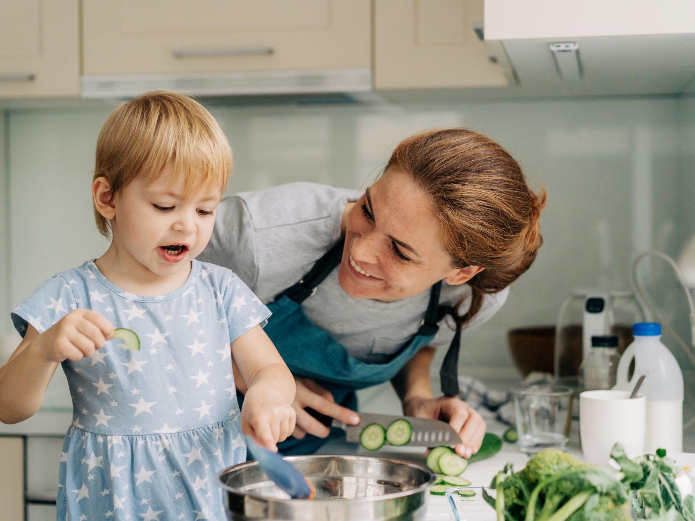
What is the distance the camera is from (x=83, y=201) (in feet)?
6.83

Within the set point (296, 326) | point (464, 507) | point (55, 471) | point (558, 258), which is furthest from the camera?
point (558, 258)

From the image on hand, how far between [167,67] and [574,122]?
1.02 m

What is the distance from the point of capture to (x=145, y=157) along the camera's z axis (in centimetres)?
81

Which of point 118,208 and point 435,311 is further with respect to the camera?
point 435,311

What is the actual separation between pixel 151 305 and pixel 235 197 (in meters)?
0.42

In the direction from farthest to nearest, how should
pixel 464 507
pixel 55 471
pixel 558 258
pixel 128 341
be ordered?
pixel 558 258 → pixel 55 471 → pixel 464 507 → pixel 128 341

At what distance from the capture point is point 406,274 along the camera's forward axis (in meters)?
1.06

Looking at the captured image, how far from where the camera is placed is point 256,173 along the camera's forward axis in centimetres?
199

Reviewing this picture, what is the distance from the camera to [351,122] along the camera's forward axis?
195 cm

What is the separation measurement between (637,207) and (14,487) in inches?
62.6

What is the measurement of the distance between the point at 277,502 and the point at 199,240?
362 mm

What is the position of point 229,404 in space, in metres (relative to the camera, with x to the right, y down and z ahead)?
(-0.15, 0.18, 0.90)

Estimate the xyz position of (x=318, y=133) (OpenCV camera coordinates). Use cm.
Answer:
(-8, -35, 197)

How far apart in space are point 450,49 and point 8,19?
3.49 ft

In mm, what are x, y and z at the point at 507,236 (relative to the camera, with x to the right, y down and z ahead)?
(238, -36, 1062)

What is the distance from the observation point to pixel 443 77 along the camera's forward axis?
1576mm

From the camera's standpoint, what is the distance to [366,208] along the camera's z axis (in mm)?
1072

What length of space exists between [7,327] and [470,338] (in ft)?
4.38

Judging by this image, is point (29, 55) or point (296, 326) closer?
point (296, 326)

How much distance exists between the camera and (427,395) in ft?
4.66

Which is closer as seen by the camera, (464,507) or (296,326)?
(464,507)

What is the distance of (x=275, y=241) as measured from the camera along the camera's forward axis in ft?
3.84
